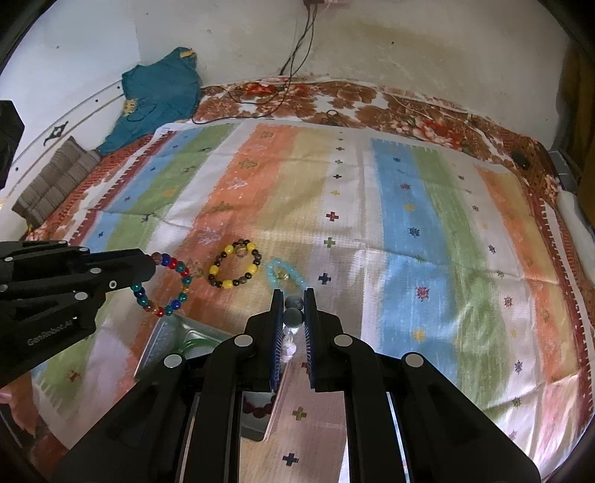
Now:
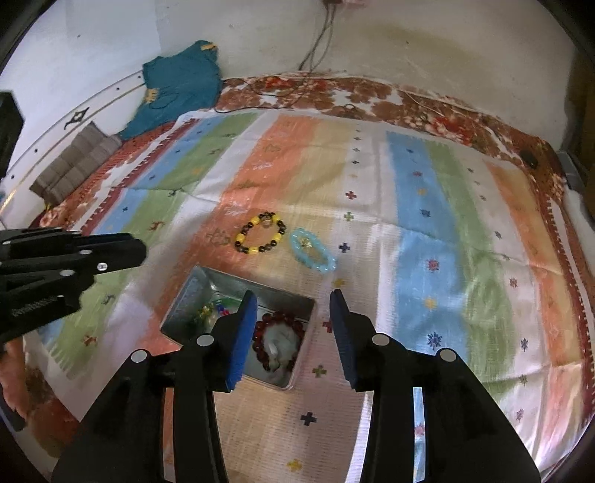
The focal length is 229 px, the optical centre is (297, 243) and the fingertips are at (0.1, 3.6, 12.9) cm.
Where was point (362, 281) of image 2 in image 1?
[343, 317]
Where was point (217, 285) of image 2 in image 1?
[189, 325]
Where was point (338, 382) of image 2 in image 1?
[319, 425]
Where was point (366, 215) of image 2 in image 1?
[348, 240]
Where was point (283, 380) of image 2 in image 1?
[262, 422]
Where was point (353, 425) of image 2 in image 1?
[335, 465]
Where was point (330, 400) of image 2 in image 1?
[312, 442]
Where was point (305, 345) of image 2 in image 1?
[283, 388]
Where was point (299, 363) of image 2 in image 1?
[278, 406]
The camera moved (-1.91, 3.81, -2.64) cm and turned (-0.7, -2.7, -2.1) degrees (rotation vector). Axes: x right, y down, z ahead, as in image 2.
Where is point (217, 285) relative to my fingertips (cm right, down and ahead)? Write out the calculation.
Match in image 1: (189, 325)
Lens distortion: too large to triangulate
Estimated depth ≈ 26.3 cm
Right of the camera ≈ -9.7 cm
Down from the camera ≈ 5.1 cm
Offset = (right, down, depth) − fingertips = (-9.7, 5.1, 26.3) − (0.1, 3.6, 12.9) = (-9.8, 1.5, 13.4) cm
Would the fingertips close on that exact spot? no
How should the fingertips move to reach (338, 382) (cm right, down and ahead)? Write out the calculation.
Match in image 1: (319, 425)
Lens distortion: too large to triangulate
Estimated depth ≈ 20.7 cm
Right of the camera ≈ 4.4 cm
Down from the camera ≈ 14.7 cm
Offset = (right, down, depth) − fingertips = (4.4, 14.7, 20.7) − (0.1, 3.6, 12.9) = (4.3, 11.1, 7.8) cm
Would the fingertips close on that exact spot? no
